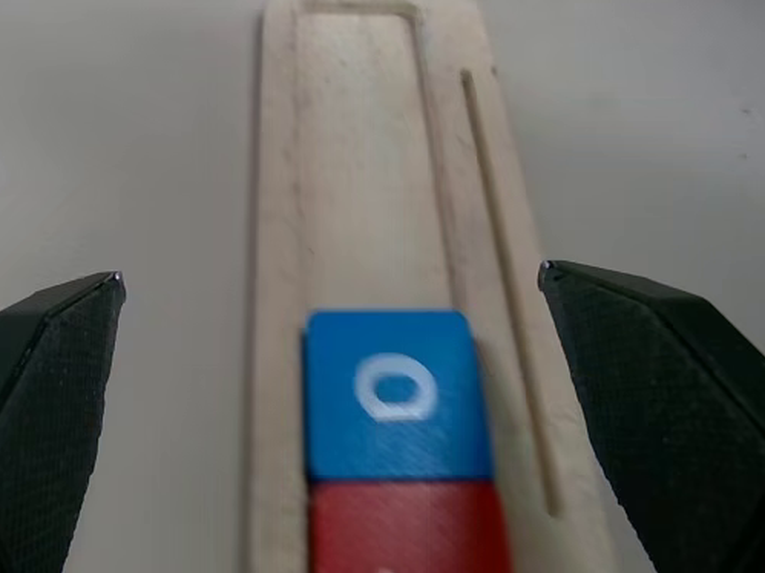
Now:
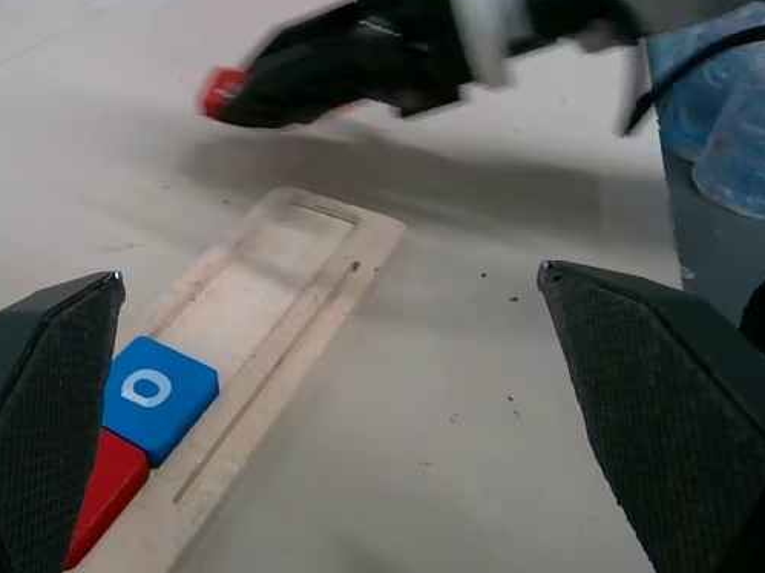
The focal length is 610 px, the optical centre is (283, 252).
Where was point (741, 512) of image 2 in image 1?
on the gripper
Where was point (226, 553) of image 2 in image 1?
hidden
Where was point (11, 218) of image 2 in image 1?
out of view
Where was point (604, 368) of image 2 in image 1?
on the gripper
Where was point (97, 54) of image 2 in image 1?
out of view
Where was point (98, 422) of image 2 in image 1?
on the gripper
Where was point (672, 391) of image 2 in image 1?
on the gripper
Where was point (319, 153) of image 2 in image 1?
out of view
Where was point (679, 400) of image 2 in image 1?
on the gripper
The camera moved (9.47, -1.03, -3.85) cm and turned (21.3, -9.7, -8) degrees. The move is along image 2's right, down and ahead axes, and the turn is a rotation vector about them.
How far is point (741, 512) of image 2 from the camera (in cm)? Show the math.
In image 1: it moves with the camera, so can't triangulate
Depth by eye: about 6.0 cm
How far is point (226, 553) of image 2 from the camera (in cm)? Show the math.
In image 1: hidden, so can't triangulate
Depth by eye: about 14.1 cm
